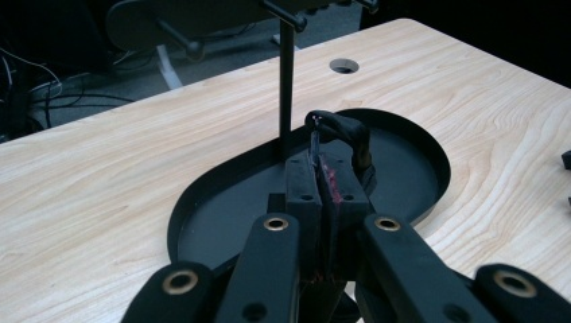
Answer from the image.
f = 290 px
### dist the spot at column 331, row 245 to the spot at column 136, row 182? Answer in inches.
about 11.6 in

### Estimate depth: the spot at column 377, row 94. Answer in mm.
about 435 mm

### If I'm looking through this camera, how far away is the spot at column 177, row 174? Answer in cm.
about 32.8 cm

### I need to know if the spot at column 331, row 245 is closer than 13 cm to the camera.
yep

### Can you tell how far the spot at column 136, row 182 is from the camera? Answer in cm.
about 31.9 cm

